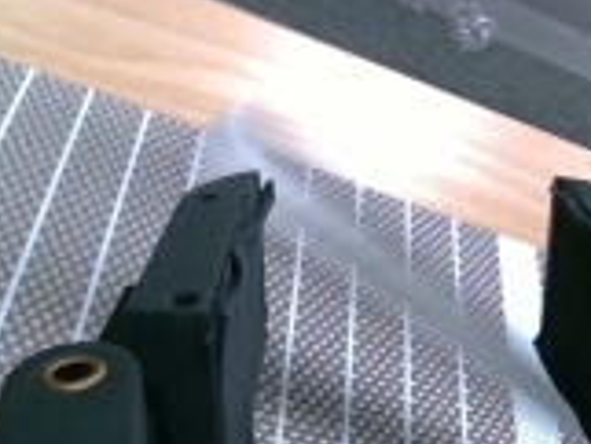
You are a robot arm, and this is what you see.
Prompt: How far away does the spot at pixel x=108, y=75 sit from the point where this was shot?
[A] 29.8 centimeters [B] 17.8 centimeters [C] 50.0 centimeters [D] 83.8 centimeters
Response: B

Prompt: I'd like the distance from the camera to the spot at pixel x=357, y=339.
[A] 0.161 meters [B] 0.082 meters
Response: A

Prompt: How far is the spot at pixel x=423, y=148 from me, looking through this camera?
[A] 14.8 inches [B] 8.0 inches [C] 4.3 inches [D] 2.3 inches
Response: B

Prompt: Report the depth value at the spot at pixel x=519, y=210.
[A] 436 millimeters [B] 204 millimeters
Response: B

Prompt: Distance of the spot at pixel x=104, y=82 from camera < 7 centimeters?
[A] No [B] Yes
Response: A

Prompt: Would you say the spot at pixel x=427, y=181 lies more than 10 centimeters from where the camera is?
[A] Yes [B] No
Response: A

